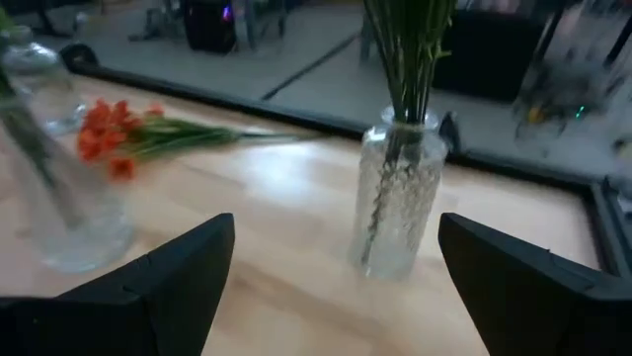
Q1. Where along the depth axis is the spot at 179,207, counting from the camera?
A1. The spot at 179,207 sits about 12.7 inches away.

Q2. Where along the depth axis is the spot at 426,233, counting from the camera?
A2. The spot at 426,233 sits about 11.6 inches away.

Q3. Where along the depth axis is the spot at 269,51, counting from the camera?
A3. The spot at 269,51 sits about 121.5 inches away.

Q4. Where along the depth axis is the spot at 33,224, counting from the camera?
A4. The spot at 33,224 sits about 10.6 inches away.

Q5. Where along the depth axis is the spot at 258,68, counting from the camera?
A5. The spot at 258,68 sits about 108.4 inches away.

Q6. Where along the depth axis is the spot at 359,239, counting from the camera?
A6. The spot at 359,239 sits about 10.1 inches away.

